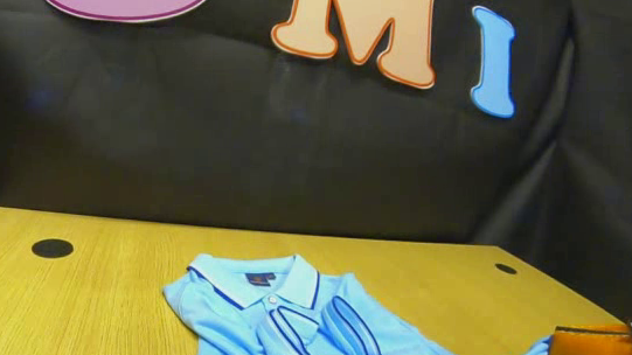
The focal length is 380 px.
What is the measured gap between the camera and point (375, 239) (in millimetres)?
685

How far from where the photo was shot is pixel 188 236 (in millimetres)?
511

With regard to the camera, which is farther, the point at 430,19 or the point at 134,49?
the point at 430,19

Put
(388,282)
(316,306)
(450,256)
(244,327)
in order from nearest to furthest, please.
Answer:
(244,327)
(316,306)
(388,282)
(450,256)

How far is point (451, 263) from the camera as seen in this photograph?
63.5cm

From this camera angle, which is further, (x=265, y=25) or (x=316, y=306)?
(x=265, y=25)

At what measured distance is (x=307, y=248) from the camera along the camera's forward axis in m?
0.564

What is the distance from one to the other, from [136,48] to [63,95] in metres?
0.128

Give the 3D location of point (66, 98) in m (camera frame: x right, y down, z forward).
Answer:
(-0.340, -0.140, 0.431)

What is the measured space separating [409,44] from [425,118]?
152 millimetres

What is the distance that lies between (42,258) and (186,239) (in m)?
0.206

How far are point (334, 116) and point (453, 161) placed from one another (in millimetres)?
277

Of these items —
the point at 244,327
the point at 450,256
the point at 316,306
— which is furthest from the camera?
the point at 450,256

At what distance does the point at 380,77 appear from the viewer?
1.995ft

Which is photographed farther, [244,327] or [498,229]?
[498,229]

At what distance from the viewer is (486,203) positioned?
0.773m

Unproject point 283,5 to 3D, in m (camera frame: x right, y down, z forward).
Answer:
(-0.035, -0.300, 0.516)

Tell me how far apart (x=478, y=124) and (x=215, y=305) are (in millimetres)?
634

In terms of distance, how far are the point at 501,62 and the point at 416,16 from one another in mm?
243

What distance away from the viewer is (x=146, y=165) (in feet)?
1.654

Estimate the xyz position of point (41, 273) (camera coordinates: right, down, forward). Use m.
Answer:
(-0.283, 0.109, 0.300)

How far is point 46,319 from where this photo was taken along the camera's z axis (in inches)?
9.19

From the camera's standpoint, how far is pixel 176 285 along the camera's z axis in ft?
1.124
